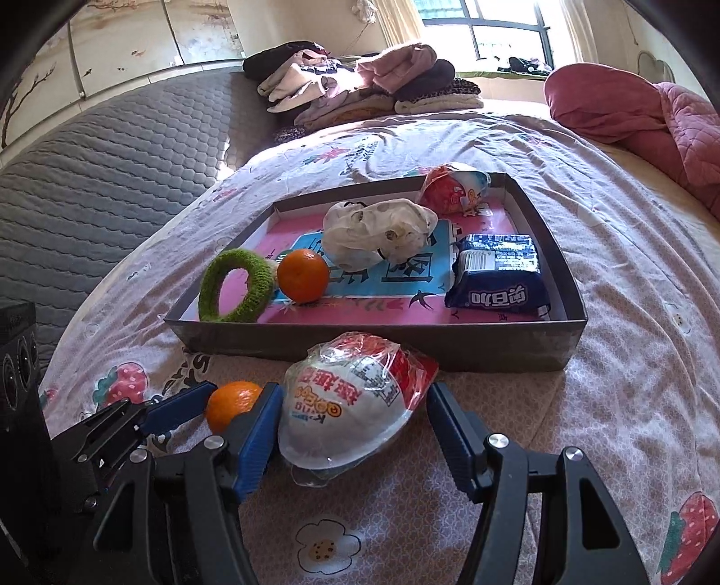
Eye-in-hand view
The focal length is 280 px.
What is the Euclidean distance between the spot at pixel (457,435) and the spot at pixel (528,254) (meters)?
0.118
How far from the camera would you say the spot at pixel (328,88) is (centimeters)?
92.0
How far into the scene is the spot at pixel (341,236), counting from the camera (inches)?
7.4
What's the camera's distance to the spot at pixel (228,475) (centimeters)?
6.4
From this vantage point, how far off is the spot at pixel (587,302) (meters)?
0.137
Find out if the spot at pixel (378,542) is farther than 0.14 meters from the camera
No
